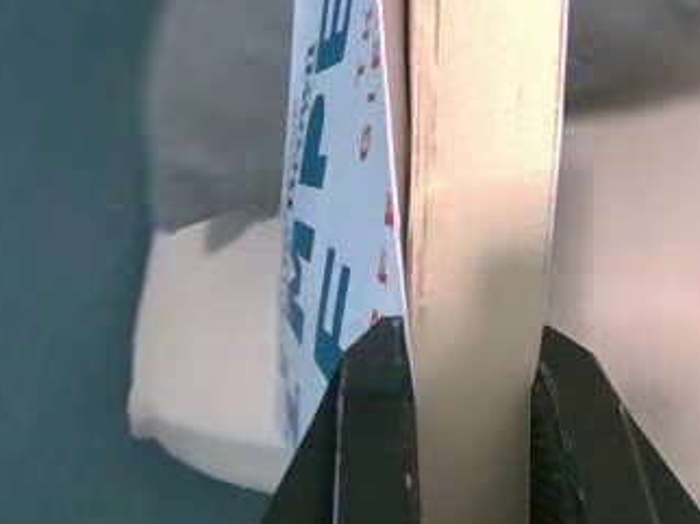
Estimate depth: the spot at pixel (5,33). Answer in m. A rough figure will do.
0.49 metres
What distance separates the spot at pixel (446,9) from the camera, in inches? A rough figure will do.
3 inches
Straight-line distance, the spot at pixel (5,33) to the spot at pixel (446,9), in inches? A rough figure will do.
18 inches
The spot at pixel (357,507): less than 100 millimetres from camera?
yes
